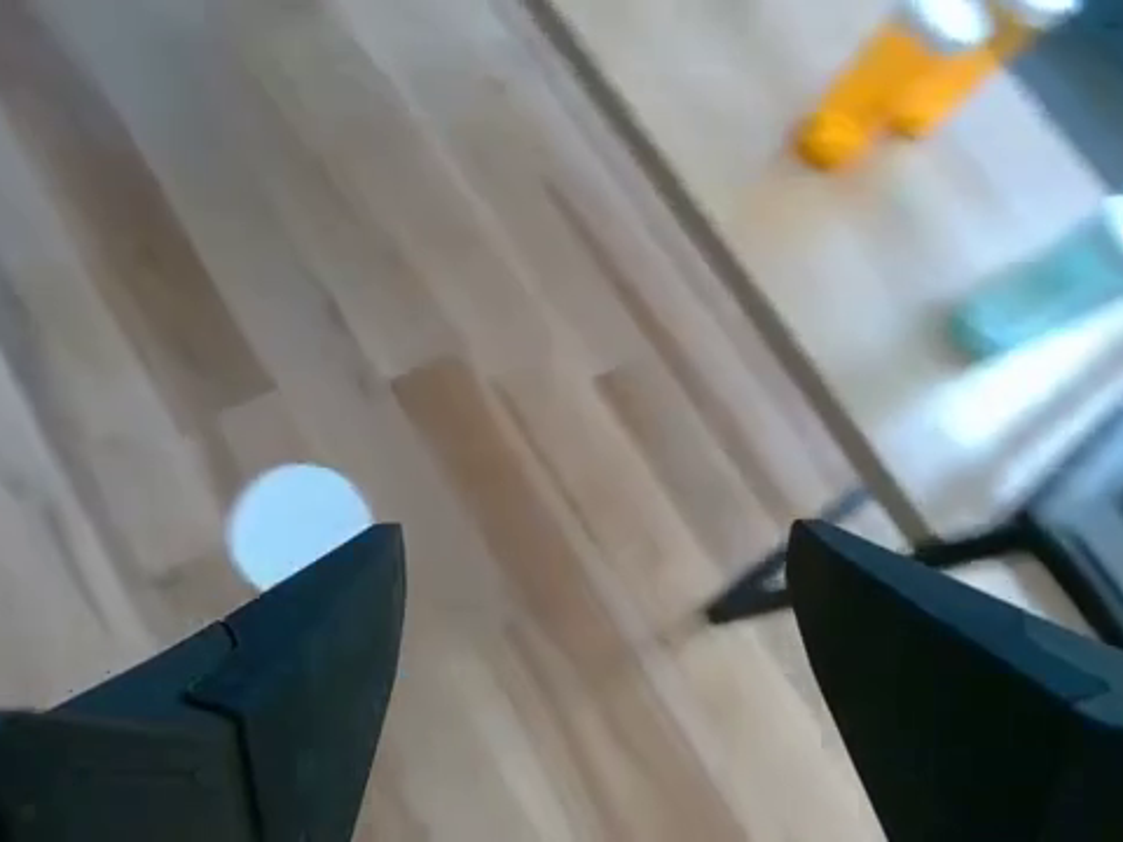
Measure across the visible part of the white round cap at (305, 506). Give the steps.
Actual size ≈ 4.4 cm
Opposite edges: (230, 555), (347, 480)
Size in pixels = √((347 - 230)² + (555 - 480)²) = 139 px
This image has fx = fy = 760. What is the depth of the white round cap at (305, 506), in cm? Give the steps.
Distance = focal length · actual size / size in pixels = 760 · 4.4 / 139 = 24.1 cm
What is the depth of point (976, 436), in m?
0.248
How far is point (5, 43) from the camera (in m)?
0.348
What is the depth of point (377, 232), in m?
0.373
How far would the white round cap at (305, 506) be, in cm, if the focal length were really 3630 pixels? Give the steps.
Distance = focal length · actual size / size in pixels = 3630 · 4.4 / 139 = 114.9 cm
